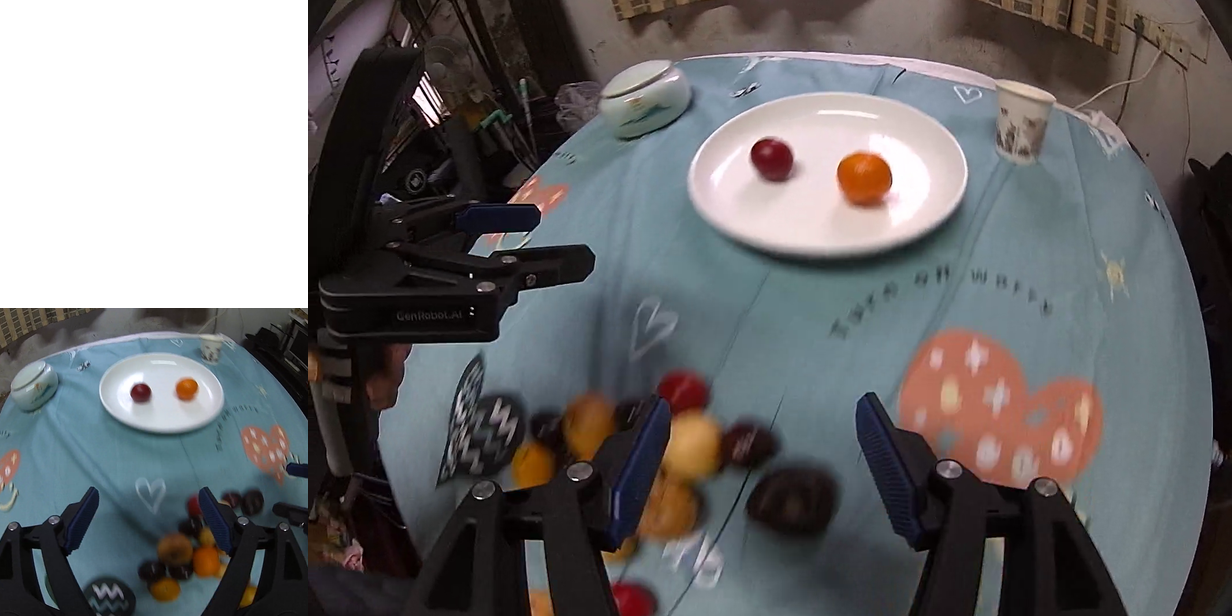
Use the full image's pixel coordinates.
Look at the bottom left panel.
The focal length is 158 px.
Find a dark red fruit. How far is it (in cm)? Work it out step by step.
Position in the image: (140, 392)
Edge pixels: (130, 395), (151, 390)
Apparent size = √((151 - 130)² + (395 - 390)²) = 22 px
True size ≈ 3.9 cm
Depth = focal length · true size / apparent size = 158 · 3.9 / 22 = 28.0 cm
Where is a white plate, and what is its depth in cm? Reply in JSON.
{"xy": [161, 420], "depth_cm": 28.0}
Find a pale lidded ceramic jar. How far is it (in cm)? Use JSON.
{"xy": [34, 385], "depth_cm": 26.2}
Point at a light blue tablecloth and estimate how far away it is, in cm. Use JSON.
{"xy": [97, 450], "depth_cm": 25.1}
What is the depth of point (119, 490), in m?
0.220
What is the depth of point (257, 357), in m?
0.820
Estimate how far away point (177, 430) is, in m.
0.236
